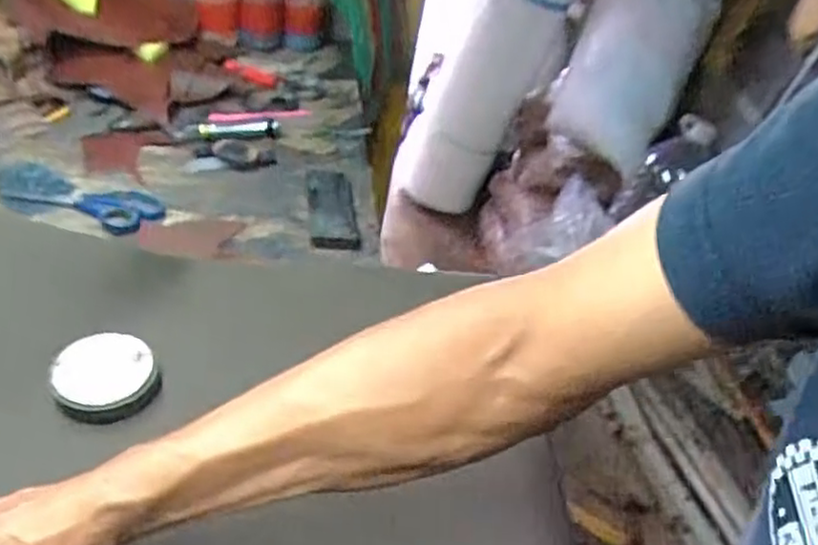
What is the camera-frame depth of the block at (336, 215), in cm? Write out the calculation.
Edges: (330, 170), (335, 250)
Real span across the line of sight ≈ 9.2 cm
Apparent span = √((335 - 330)² + (250 - 170)²) = 80 px
Focal length ≈ 710 px
Depth = focal length · real span / apparent span = 710 · 9.2 / 80 = 81.6 cm
